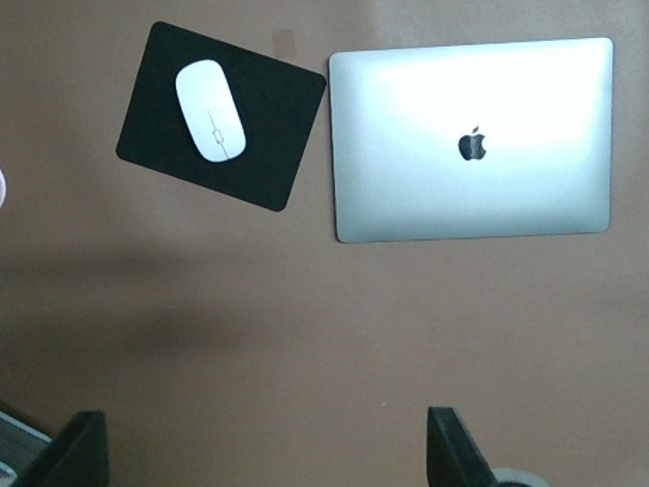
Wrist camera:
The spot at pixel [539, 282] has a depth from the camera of 24.9 inches.
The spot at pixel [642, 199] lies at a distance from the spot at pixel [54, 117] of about 26.5 inches.
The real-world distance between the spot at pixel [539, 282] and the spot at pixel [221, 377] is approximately 15.4 inches.
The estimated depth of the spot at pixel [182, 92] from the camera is 22.9 inches.
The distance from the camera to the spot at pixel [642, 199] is 24.1 inches.
